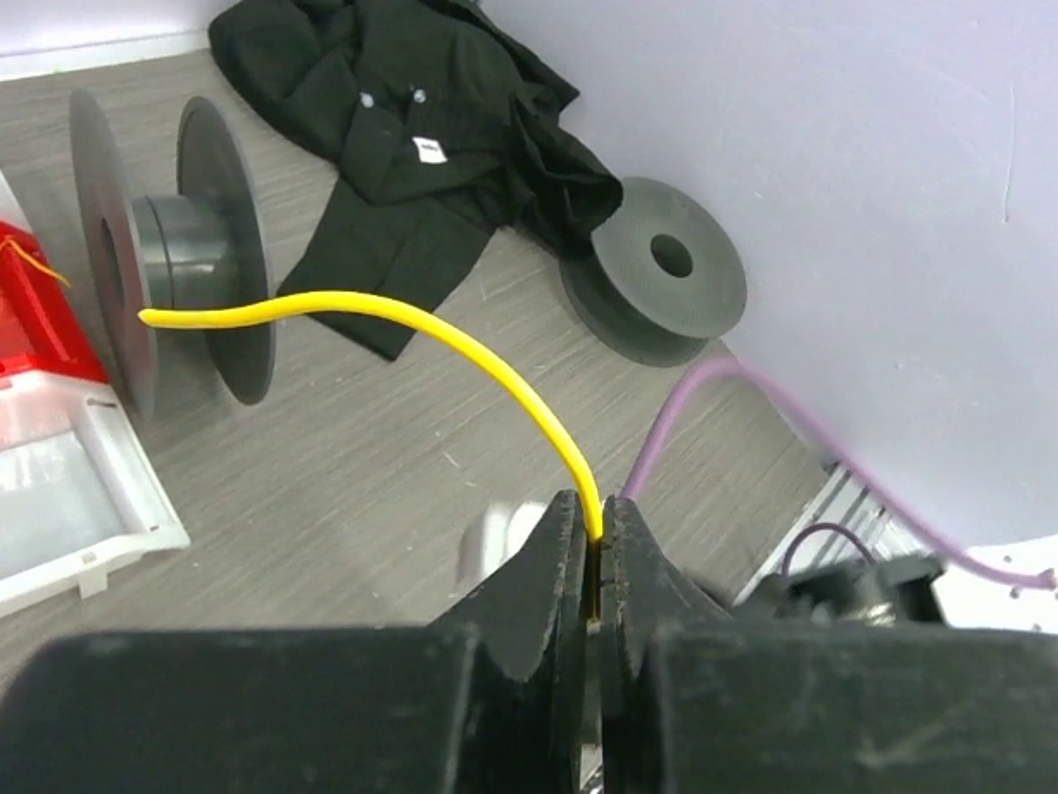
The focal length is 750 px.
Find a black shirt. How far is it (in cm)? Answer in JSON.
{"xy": [385, 80], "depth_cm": 71.5}
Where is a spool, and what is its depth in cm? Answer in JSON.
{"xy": [654, 290], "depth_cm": 75.3}
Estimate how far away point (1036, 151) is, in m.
0.637
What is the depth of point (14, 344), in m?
0.498
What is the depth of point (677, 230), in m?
0.811
